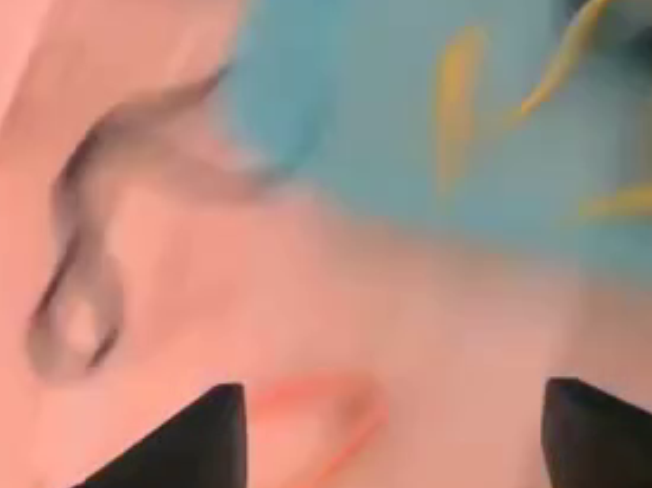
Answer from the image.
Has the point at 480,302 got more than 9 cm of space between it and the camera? Yep.
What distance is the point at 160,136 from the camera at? The point at 160,136 sits 24.1 cm from the camera.
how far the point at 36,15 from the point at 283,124 The direct distance between the point at 36,15 and the point at 283,124 works out to 9.3 cm.
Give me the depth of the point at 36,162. The point at 36,162 appears at a camera distance of 24.4 cm.
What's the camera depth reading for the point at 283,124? The distance between the lens and the point at 283,124 is 23.6 cm.
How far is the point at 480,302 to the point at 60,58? The segment joining the point at 480,302 and the point at 60,58 has a length of 15.5 cm.
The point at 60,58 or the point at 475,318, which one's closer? Comparing the point at 475,318 and the point at 60,58, the smaller distance from the camera belongs to the point at 475,318.
